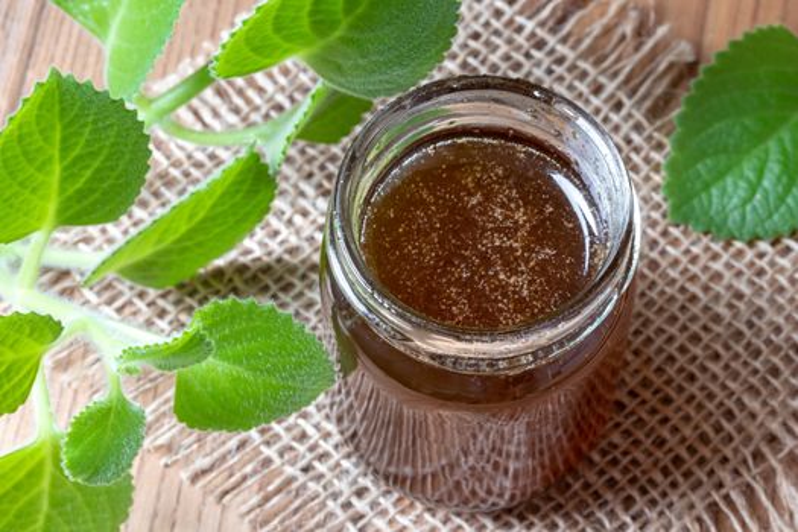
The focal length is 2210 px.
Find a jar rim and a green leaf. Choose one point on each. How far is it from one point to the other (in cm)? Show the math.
Jar rim: pixel (462, 338), depth ~ 44.9 cm
Green leaf: pixel (195, 227), depth ~ 51.4 cm
Gap in the image plane ~ 6.5 cm
Depth gap = 51.4 - 44.9 = 6.5 cm
Distance = sqrt(gap in the image plane**2 + depth gap**2) = sqrt(6.5**2 + 6.5**2) = 9.2 cm
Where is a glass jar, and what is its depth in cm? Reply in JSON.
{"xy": [470, 374], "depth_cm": 46.2}
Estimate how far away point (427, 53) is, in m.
0.49
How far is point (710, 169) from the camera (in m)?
0.55
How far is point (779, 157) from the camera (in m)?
0.55
